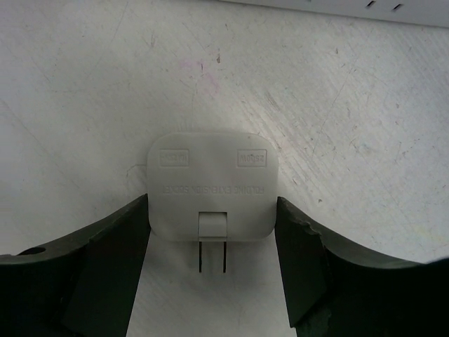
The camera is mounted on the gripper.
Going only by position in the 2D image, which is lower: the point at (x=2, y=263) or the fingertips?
In the 2D image, the point at (x=2, y=263) appears lower than the fingertips.
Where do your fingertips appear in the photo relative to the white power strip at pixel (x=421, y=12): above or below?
In the photo, the fingertips are below the white power strip at pixel (x=421, y=12).
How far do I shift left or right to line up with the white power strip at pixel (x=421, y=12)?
About 4.0 inches right, I think.
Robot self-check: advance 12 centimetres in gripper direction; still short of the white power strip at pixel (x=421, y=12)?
no
